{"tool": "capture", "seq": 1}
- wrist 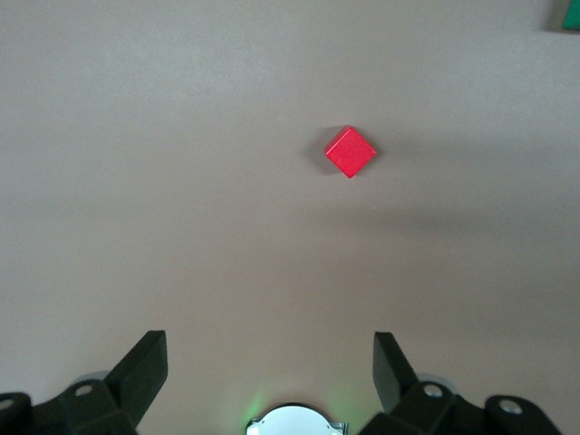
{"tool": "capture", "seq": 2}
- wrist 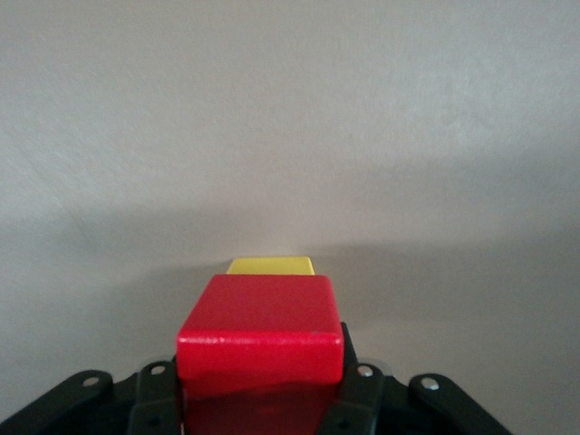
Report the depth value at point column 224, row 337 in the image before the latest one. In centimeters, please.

62.9 cm.

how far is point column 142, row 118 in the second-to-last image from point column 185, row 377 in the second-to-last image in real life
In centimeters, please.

47.4 cm.

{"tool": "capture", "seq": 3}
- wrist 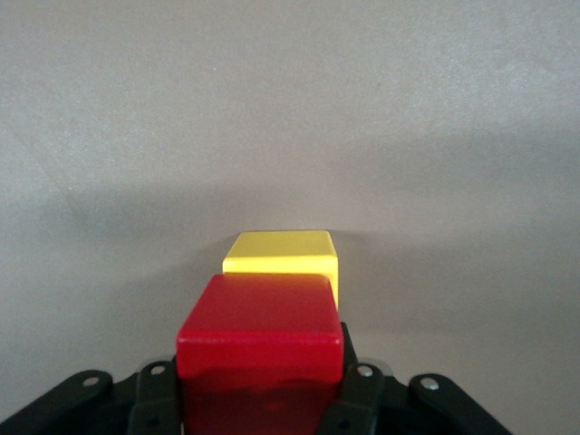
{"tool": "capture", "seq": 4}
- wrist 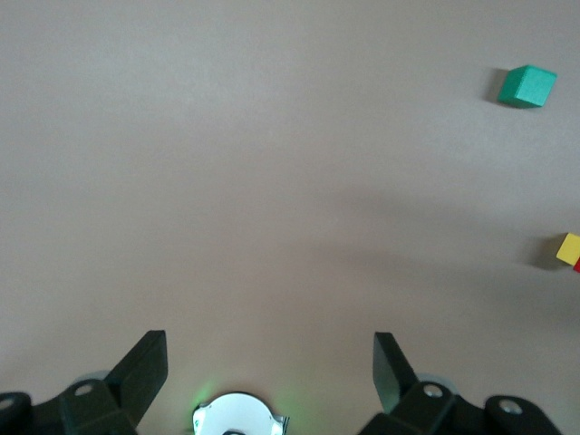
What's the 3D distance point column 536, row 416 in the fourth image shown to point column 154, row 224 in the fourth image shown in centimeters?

63.1 cm.

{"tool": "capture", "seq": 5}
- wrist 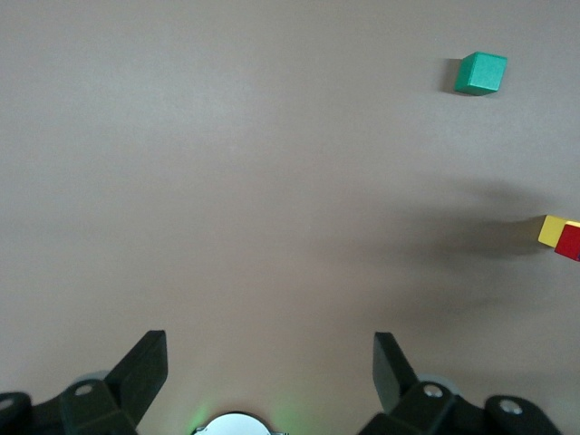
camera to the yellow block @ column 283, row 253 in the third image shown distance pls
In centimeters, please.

16.3 cm.

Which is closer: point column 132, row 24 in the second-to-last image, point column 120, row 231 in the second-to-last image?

Point column 132, row 24 in the second-to-last image.

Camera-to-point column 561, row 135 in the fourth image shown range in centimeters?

58.9 cm.

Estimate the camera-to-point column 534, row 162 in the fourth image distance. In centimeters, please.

60.1 cm.

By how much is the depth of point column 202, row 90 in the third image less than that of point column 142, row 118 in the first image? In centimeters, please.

32.5 cm.

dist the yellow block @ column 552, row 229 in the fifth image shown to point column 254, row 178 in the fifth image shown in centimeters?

52.1 cm.

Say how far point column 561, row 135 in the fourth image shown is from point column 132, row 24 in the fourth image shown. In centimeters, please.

73.2 cm.

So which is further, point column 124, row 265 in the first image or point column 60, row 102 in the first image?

Point column 124, row 265 in the first image.

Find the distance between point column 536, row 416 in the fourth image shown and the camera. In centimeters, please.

9.5 cm.

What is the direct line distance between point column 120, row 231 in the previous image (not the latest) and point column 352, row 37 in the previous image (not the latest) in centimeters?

52.4 cm.

